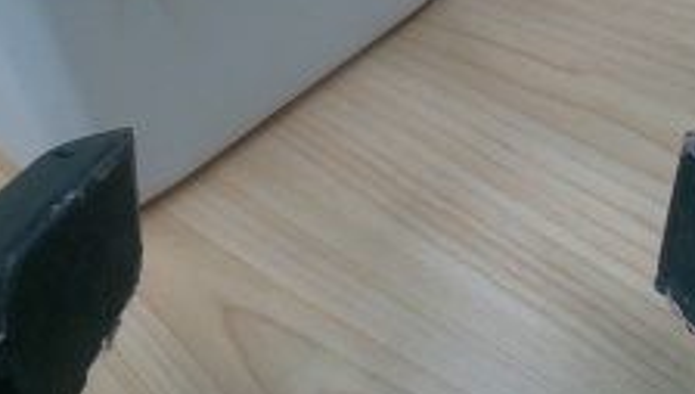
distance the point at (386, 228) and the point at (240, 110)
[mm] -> 53mm.
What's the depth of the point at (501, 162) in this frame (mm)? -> 183mm.
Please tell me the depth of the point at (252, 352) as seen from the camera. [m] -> 0.148m.
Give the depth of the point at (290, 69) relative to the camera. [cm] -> 19.4cm.
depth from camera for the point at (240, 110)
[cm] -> 18.6cm.
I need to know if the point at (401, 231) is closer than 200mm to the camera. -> Yes.
